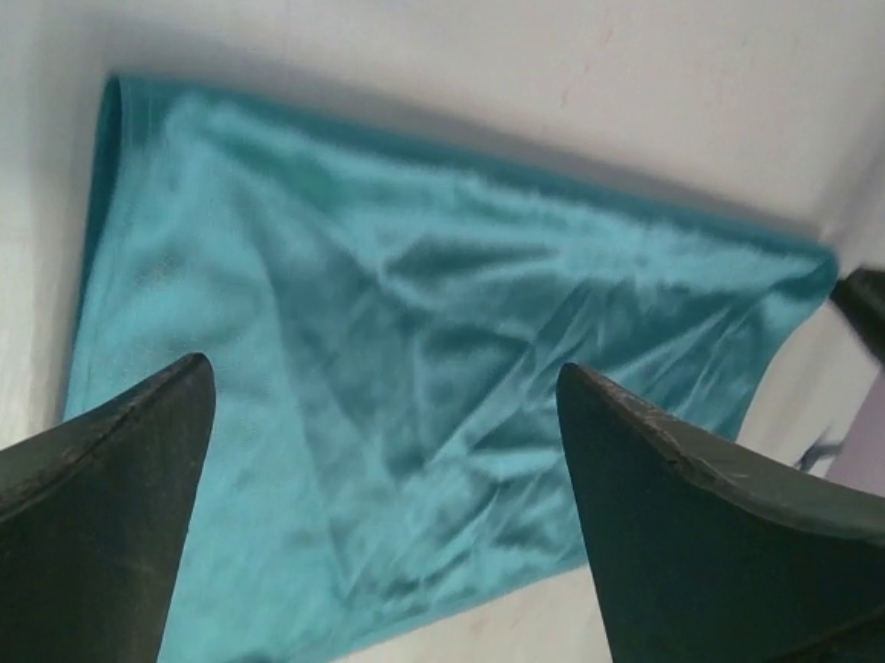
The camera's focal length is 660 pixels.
The fingertips would draw level with the cloth at (383,369) after a forward move of 2 in.
